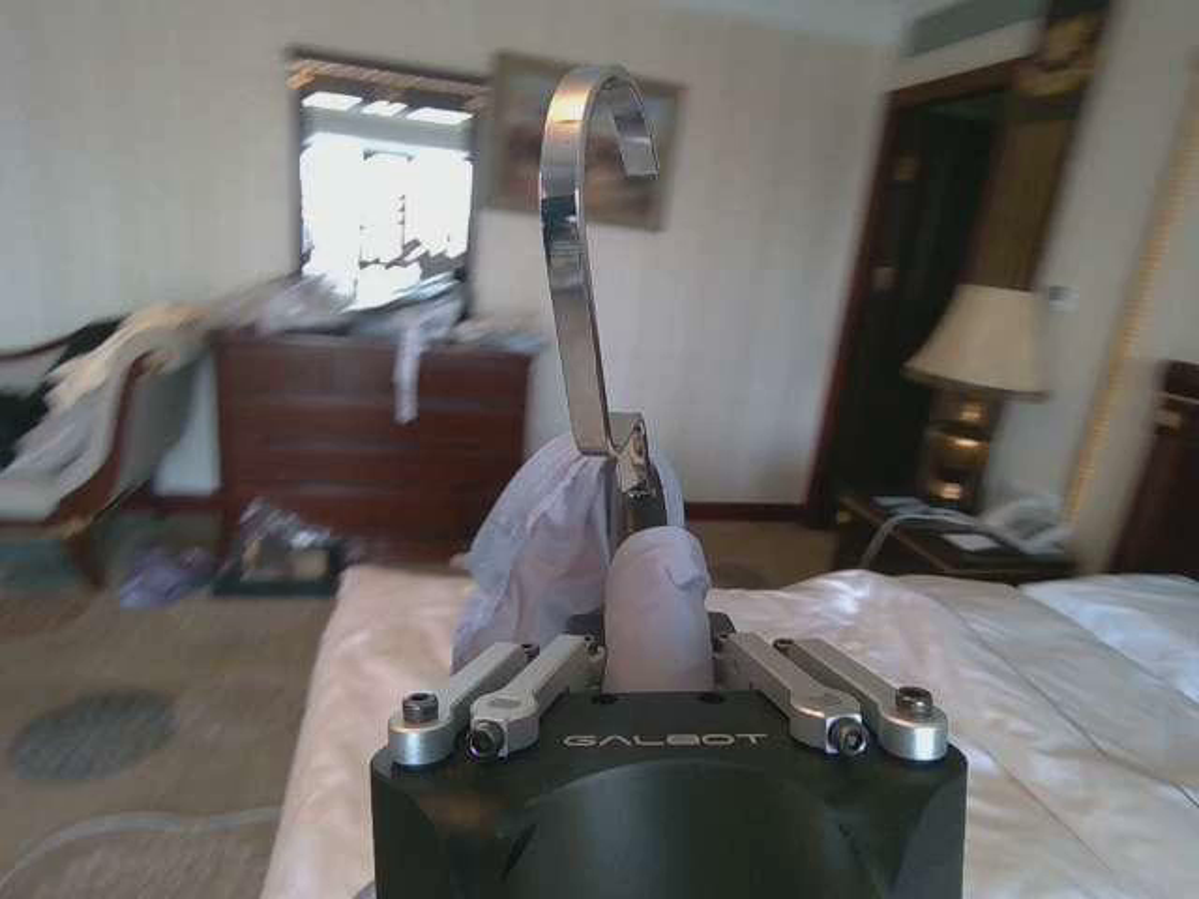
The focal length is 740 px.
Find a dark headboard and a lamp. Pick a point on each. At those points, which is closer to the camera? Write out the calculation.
Dark headboard: at (1164, 515), depth ~ 200.1 cm
Lamp: at (980, 354), depth ~ 231.8 cm
Compare the depths: 200.1 < 231.8
Answer: dark headboard
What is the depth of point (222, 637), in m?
2.36
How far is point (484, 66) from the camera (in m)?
3.00
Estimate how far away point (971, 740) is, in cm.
123.5
